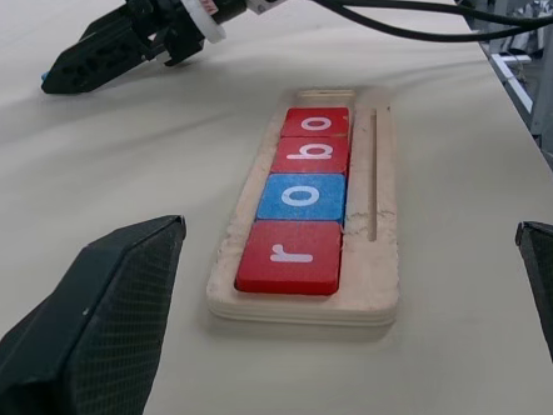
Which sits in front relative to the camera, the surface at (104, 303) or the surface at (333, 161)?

the surface at (104, 303)

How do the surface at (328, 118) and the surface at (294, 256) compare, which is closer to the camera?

the surface at (294, 256)

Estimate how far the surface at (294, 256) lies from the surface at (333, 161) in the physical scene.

5.7 centimeters

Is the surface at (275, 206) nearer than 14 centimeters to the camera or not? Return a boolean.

false

